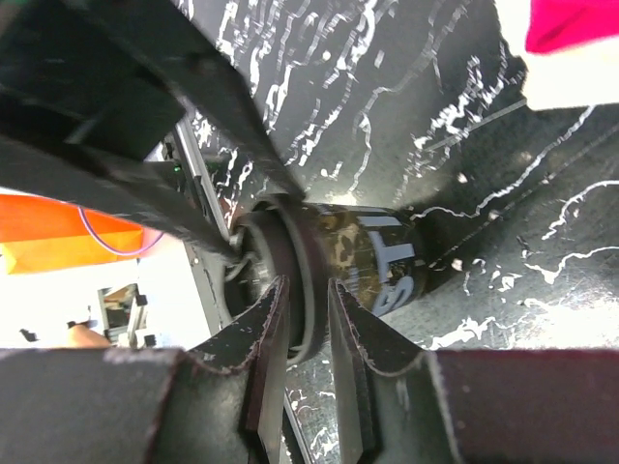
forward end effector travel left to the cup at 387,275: 3.1 centimeters
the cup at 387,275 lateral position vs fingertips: 4.1 centimeters right
